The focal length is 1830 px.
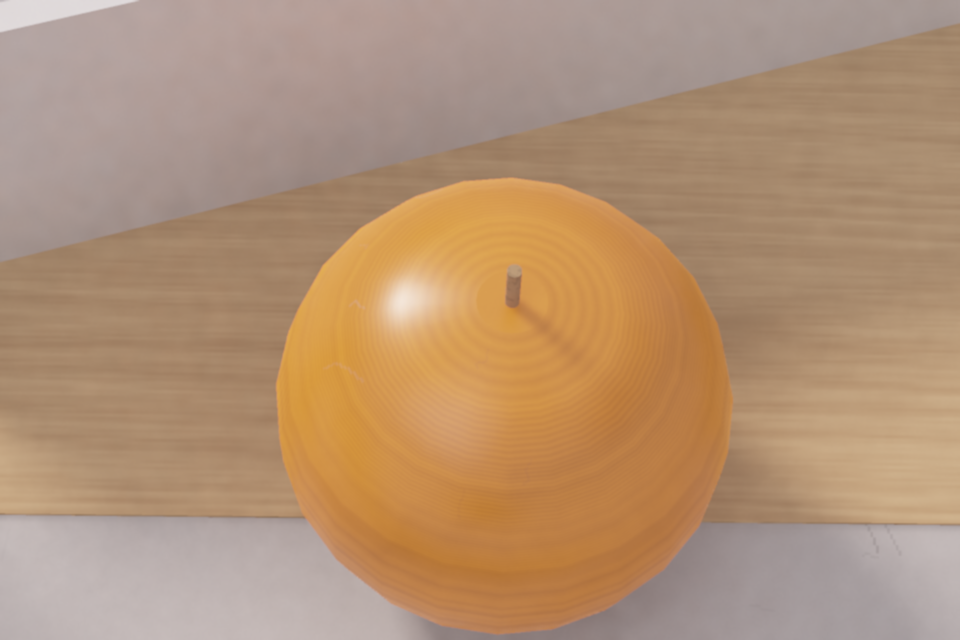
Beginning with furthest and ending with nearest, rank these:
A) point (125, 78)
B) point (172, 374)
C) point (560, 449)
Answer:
point (172, 374)
point (125, 78)
point (560, 449)

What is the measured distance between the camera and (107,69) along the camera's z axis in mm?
354

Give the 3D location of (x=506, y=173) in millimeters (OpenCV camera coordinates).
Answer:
(6, -33, 413)

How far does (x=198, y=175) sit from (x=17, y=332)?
0.051 m

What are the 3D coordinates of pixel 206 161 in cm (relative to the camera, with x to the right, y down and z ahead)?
(-5.8, -3.4, 39.1)

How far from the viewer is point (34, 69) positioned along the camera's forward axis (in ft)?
1.141

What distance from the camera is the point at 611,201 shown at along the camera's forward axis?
410mm

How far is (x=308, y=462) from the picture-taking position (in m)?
0.319

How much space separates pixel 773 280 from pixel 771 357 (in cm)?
1.9

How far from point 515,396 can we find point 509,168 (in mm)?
122

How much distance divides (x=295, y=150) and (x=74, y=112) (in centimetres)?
5.3

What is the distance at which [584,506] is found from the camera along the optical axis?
305 millimetres

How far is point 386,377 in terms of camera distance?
30.7 centimetres

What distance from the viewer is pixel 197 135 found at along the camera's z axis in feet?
1.252

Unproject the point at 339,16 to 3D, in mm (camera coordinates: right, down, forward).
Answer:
(-28, -60, 363)

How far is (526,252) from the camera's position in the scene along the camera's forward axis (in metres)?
0.313

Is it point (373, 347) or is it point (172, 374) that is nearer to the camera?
point (373, 347)

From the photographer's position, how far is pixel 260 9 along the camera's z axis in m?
0.353

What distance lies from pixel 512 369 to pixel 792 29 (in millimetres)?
151

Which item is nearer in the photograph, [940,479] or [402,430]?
[402,430]

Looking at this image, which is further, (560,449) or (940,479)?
(940,479)

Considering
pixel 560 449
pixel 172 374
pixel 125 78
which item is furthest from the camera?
pixel 172 374

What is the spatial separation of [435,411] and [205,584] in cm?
8.7
